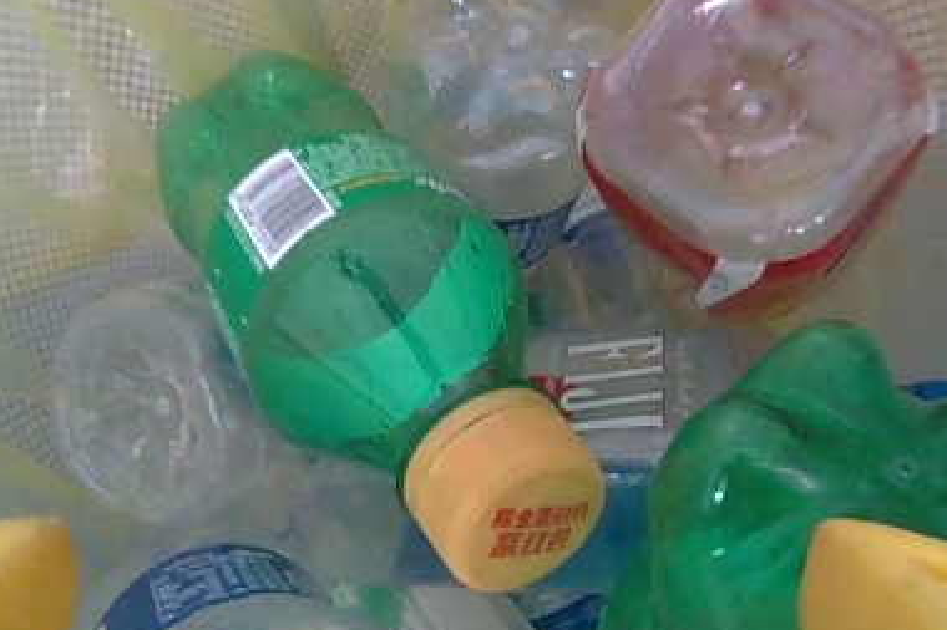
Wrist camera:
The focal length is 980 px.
- When adding a border on one side to centre the red-labelled bottle near 756,123, which side gets the border, right or left?
- Right
- If something were placed exactly halfway between the red-labelled bottle near 756,123 and the green bottle near 355,297, would it appear to the left of the red-labelled bottle near 756,123?
- Yes
